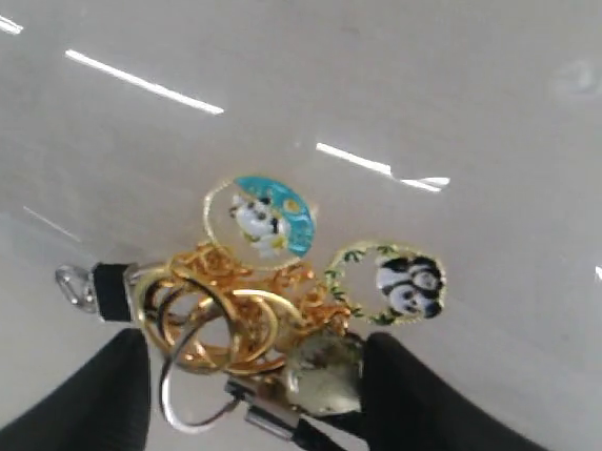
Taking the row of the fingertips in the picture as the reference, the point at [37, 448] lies below it.
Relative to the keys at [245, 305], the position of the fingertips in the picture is lower.
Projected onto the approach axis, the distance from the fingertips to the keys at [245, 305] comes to 0.007 metres.
